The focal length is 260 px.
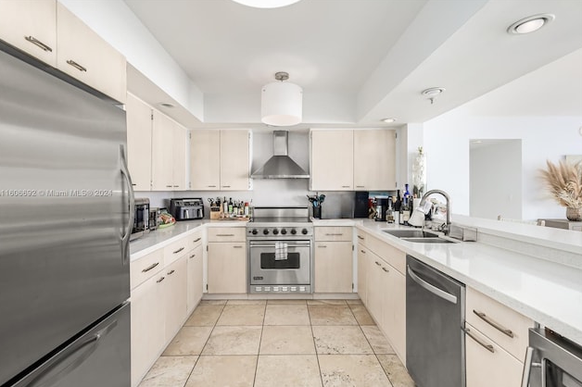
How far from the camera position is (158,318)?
1.98 meters

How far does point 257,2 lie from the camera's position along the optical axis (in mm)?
925

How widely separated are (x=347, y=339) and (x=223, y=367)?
1.12 meters

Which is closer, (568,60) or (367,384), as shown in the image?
(367,384)

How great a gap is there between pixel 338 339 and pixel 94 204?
2.24 metres

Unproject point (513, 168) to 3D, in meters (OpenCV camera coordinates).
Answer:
(4.27, -0.47, 4.93)

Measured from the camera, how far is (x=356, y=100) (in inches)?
131

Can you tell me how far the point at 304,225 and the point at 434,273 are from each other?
1875 millimetres

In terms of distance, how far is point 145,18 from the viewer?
1.84m

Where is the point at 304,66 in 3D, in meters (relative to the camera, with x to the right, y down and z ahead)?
(0.13, -1.27, 2.56)

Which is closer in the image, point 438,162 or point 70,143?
point 70,143

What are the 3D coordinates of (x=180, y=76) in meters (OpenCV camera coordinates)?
(-1.11, -1.18, 2.58)

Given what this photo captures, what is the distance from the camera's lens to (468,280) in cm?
120

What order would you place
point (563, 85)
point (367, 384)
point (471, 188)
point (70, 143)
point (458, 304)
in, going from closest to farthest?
point (70, 143) → point (458, 304) → point (367, 384) → point (563, 85) → point (471, 188)

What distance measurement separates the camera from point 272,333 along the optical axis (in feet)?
8.10

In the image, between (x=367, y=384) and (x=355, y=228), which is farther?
(x=355, y=228)

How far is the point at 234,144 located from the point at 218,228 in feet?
3.84

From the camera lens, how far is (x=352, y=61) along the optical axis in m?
2.49

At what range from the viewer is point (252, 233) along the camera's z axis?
10.6 ft

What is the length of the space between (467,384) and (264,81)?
2.98 m

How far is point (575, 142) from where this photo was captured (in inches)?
187

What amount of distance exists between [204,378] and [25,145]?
6.08ft

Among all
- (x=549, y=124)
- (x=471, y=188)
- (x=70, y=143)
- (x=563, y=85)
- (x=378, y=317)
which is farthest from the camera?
(x=471, y=188)
